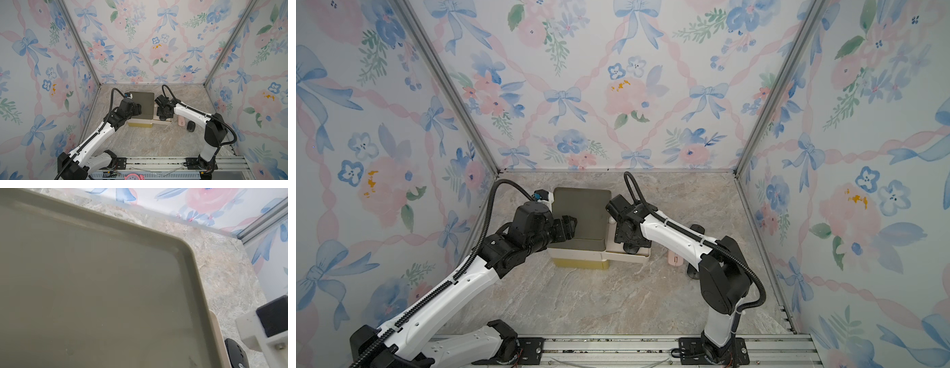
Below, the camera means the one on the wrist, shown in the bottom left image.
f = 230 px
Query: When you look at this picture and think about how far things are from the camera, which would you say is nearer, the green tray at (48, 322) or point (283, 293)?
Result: green tray at (48, 322)
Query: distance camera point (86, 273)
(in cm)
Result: 15.1
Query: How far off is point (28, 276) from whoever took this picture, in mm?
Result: 123
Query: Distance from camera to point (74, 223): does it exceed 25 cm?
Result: no
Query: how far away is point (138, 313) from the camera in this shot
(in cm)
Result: 16.1
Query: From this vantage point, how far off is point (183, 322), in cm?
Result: 18.4
